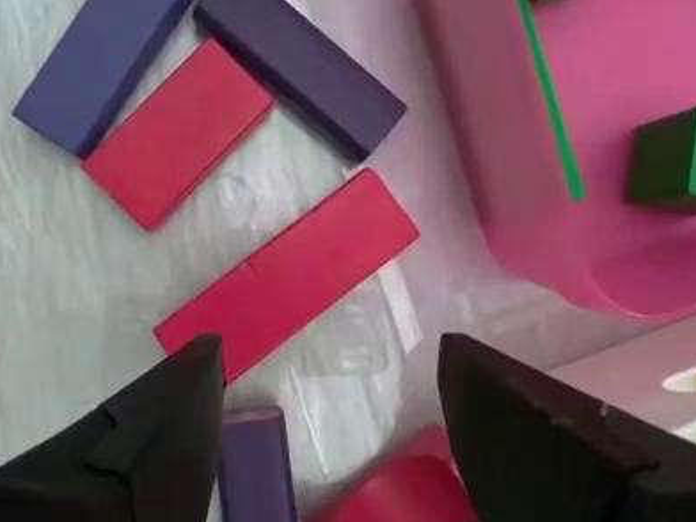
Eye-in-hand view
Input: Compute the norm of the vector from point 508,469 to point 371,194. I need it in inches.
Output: 4.8 inches
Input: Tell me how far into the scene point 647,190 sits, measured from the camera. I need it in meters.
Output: 0.217 meters
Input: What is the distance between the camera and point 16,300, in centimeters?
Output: 18.4 centimeters
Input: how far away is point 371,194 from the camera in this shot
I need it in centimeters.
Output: 19.4 centimeters
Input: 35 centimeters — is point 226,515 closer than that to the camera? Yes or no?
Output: yes
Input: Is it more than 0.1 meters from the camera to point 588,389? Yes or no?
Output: yes
